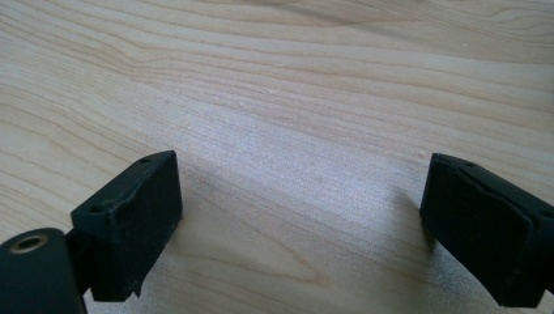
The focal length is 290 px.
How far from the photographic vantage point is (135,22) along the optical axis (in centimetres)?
14.4

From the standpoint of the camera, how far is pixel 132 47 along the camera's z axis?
0.136 m

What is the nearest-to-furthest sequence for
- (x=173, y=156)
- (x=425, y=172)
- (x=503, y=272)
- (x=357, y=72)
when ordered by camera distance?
1. (x=503, y=272)
2. (x=173, y=156)
3. (x=425, y=172)
4. (x=357, y=72)

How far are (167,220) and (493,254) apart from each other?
82 millimetres

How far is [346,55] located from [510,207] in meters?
0.095

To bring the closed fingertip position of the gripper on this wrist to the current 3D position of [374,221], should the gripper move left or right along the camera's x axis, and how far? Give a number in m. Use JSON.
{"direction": "right", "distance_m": 0.025}

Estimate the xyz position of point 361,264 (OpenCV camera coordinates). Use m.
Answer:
(0.028, 0.036, 0.093)

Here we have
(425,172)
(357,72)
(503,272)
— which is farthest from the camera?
(357,72)

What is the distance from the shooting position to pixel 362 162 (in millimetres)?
109

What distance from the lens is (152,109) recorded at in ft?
0.395

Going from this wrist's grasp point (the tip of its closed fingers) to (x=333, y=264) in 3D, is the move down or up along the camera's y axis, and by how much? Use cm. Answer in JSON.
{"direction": "down", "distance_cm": 2.9}

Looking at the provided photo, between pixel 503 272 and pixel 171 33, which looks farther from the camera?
pixel 171 33

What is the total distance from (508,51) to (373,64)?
67 millimetres

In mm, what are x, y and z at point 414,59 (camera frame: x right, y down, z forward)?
(65, -46, 133)

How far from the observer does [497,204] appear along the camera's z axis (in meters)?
0.064

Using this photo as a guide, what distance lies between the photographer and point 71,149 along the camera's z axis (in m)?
0.112

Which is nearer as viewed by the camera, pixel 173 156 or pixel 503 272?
pixel 503 272

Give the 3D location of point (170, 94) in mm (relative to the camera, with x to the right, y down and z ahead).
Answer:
(-46, -27, 124)

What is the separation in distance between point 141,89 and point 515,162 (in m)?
0.156

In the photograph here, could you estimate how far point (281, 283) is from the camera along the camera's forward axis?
0.297 feet

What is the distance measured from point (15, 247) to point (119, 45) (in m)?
0.112

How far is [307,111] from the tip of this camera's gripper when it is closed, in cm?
2.7

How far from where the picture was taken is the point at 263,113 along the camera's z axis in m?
0.119

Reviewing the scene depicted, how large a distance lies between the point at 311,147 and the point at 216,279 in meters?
0.058

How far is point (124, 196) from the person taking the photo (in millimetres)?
63

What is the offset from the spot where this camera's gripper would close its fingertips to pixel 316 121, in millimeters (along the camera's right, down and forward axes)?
(8, -21, 5)

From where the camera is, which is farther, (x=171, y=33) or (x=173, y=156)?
(x=171, y=33)
